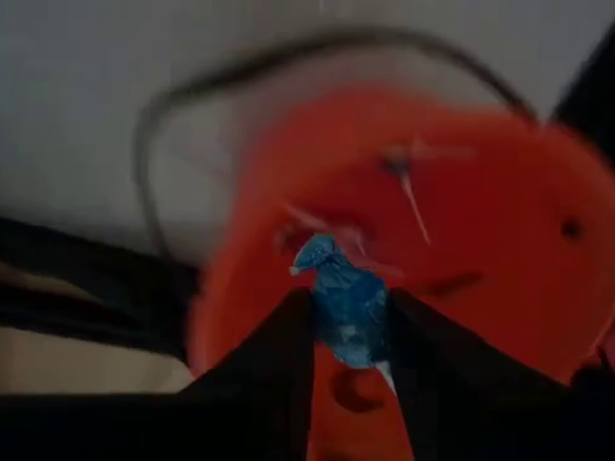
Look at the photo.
What's the camera's distance to the blue-wrapped lollipop at (345,301)? Answer in m.
0.101
From the camera, how far is pixel (156,138)? Answer in m.
0.250
What's the 3D distance the blue-wrapped lollipop at (345,301) to pixel (455,24)? Answer in m.
0.208
